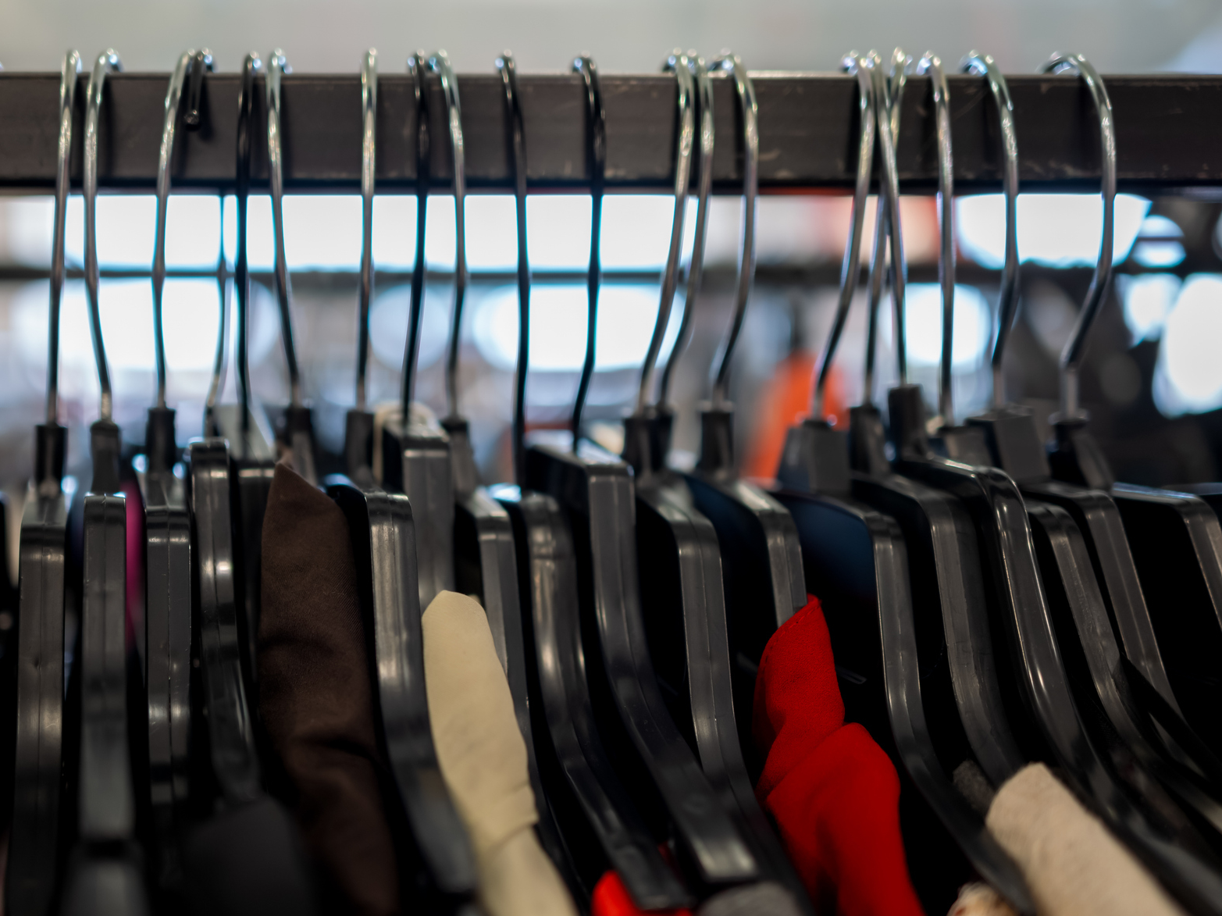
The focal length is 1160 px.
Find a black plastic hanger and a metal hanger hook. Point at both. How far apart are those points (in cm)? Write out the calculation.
Black plastic hanger: pixel (45, 606), depth ≈ 25.4 cm
Metal hanger hook: pixel (522, 252), depth ≈ 29.9 cm
Difference in the image plane ≈ 13.8 cm
Depth difference = 29.9 − 25.4 = 4.5 cm
Total distance = √(difference in the image plane² + depth difference²) = √(13.8² + 4.5²) = 14.5 cm
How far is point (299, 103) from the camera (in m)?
0.29
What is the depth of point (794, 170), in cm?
30.4
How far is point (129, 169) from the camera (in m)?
0.29
